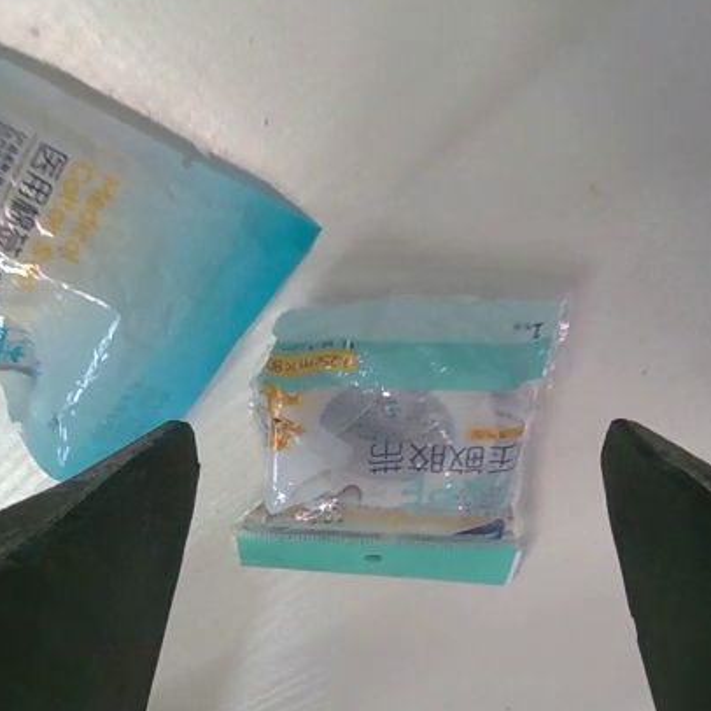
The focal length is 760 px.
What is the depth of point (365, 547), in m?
0.205
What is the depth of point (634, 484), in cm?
12.8
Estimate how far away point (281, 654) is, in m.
0.246
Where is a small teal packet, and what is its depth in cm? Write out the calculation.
Location: (401, 436)
Edge pixels: (258, 419), (529, 441)
Span in the image = √((529 - 258)² + (441 - 419)²) = 272 px
Physical span ≈ 6.3 cm
Depth = focal length · physical span / span in the image = 760 · 6.3 / 272 = 17.6 cm
